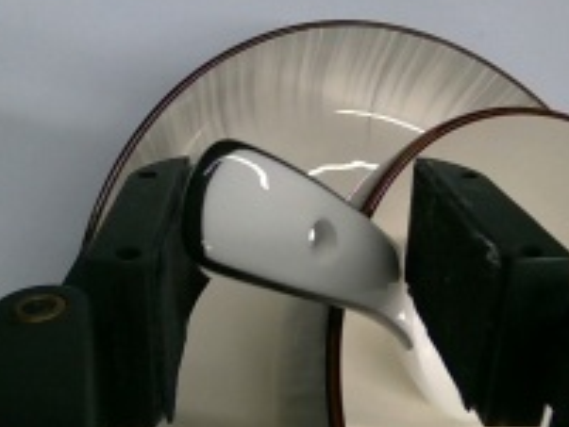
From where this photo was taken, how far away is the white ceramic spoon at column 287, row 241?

9.9cm.

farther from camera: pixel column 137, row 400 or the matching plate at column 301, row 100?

The matching plate at column 301, row 100.

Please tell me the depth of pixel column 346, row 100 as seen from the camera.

19.0cm.

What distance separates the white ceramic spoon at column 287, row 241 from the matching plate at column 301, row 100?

9.1cm.

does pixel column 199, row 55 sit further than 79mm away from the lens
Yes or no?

Yes.

